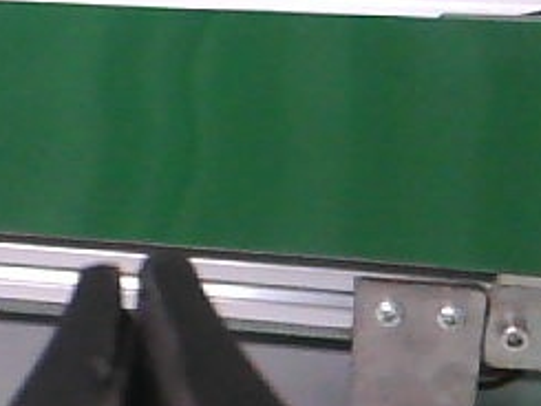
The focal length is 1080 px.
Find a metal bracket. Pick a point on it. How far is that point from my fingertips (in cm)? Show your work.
Where the fingertips would meet: pixel (153, 345), depth ~ 11.7 cm
Metal bracket: pixel (411, 371), depth ~ 30.0 cm
Forward = object depth - fingertip depth = 30.0 - 11.7 = 18.3 cm
Right of the fingertips ~ 7.6 cm
Down from the fingertips ~ 5.7 cm
Straight-line distance = sqrt(forward**2 + right**2 + down**2) = sqrt(18.3**2 + 7.6**2 + 5.7**2) = 20.6 cm
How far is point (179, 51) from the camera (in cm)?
40.3
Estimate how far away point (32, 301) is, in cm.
31.5
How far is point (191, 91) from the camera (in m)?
0.377
